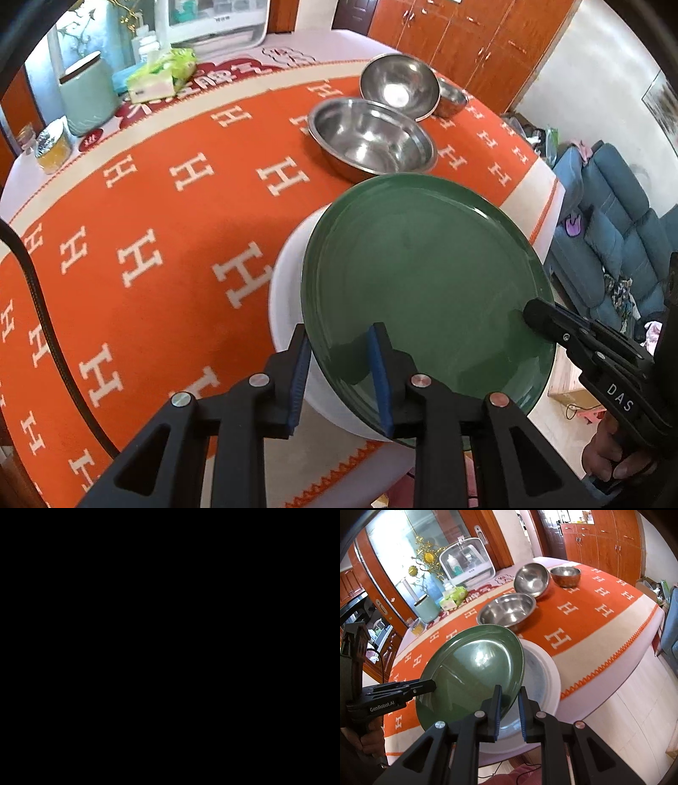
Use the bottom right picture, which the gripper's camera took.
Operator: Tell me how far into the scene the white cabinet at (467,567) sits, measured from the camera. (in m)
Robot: Depth: 0.571 metres.
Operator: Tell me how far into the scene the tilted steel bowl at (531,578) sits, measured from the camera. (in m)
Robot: Depth: 0.353 metres.
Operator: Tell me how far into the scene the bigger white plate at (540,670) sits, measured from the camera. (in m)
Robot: Depth: 0.211 metres.
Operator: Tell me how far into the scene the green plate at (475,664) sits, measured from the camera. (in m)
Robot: Depth: 0.172 metres.
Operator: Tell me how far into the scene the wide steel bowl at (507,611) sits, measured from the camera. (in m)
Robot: Depth: 0.351 metres.
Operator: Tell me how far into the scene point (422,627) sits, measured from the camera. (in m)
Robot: Depth: 0.540 metres.
